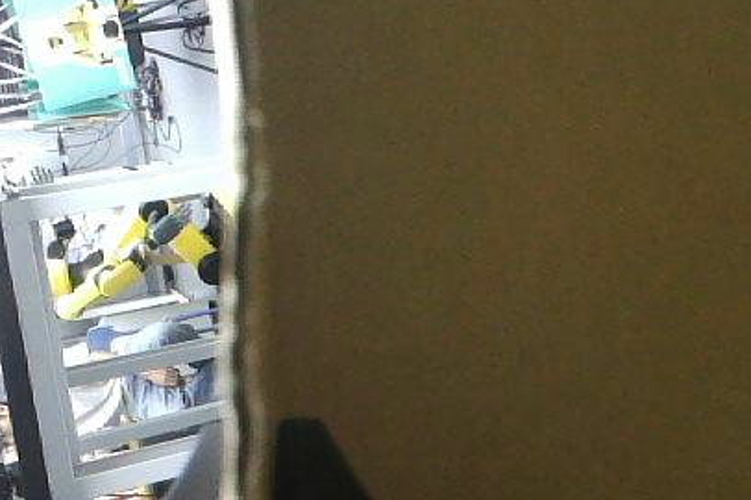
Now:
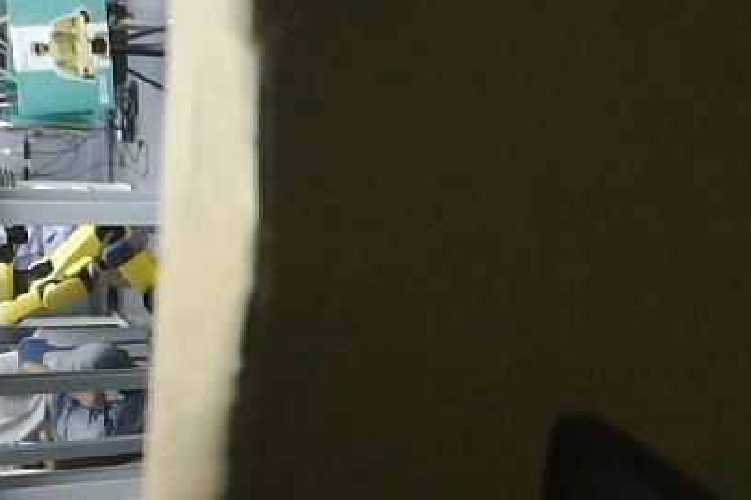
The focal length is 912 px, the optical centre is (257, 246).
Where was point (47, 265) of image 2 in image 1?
[98, 254]
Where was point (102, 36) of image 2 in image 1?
[113, 18]
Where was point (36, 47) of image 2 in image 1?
[50, 41]
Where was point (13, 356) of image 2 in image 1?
[82, 348]
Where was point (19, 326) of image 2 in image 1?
[83, 318]
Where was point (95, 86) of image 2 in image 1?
[114, 69]
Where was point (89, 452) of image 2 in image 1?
[170, 427]
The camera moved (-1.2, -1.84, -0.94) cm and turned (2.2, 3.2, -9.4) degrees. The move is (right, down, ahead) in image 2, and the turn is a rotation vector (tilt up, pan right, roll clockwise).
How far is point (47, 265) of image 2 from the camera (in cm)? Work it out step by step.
Match in image 1: (98, 254)
Lens distortion: small
Corrected for the turn = (98, 254) rotated by (-2.2, -3.2, 9.4) degrees = (43, 259)
Shift in y = 259 − 265 = -6 px, too small to triangulate
Estimated depth ≈ 350.1 cm
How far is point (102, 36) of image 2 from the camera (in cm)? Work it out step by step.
Match in image 1: (113, 18)
Lens distortion: small
Corrected for the turn = (113, 18) rotated by (-2.2, -3.2, 9.4) degrees = (99, 28)
Shift in y = 28 − 36 = -8 px, too small to triangulate
Estimated depth ≈ 349.2 cm
